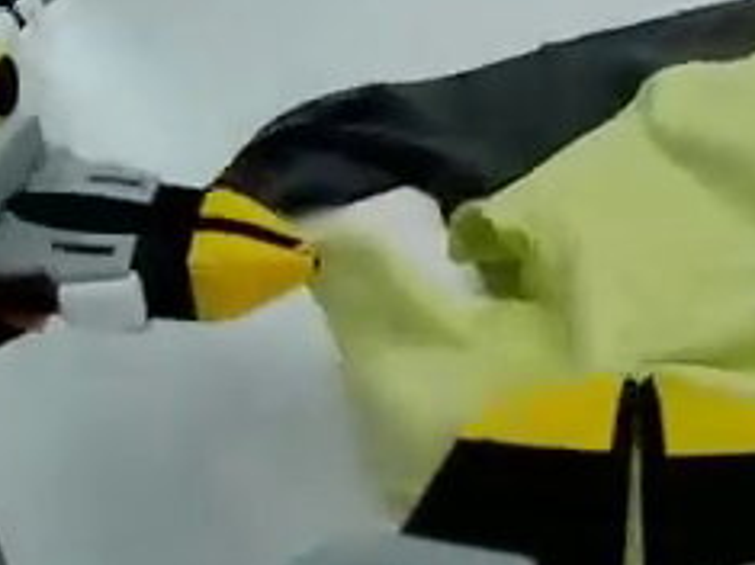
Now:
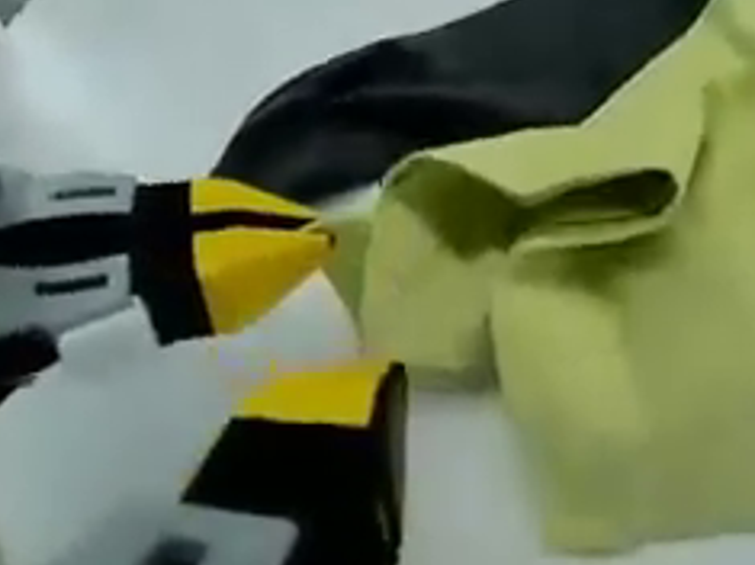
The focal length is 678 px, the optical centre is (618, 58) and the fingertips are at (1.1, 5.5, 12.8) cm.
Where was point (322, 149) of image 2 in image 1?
[310, 172]
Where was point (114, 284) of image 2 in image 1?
[118, 255]
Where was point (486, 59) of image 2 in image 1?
[456, 115]
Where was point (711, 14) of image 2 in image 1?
[638, 103]
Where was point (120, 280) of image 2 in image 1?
[124, 254]
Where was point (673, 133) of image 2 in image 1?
[580, 204]
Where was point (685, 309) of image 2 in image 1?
[556, 354]
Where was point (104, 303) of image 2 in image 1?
[107, 268]
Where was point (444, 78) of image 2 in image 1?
[417, 126]
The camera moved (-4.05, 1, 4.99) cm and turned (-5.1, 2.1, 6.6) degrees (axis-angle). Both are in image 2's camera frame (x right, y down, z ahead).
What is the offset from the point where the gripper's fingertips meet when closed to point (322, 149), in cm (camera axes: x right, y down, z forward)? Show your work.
In image 1: (310, 172)
Lens distortion: too large to triangulate
Depth by eye ≈ 31.5 cm
Right of the camera ≈ -14.8 cm
Down from the camera ≈ 4.5 cm
From the fingertips = (right, down, depth) − fingertips = (-14.8, 4.5, 31.5) − (1.1, 5.5, 12.8) = (-15.9, -1.0, 18.7) cm
Is that point where the fingertips would close? no
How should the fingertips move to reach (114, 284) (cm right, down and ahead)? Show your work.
In image 1: (118, 255)
Lens distortion: too large to triangulate
Depth by eye ≈ 14.9 cm
Right of the camera ≈ -14.7 cm
Down from the camera ≈ 6.6 cm
From the fingertips = (right, down, depth) − fingertips = (-14.7, 6.6, 14.9) − (1.1, 5.5, 12.8) = (-15.8, 1.1, 2.1) cm
Is that point where the fingertips would close? no
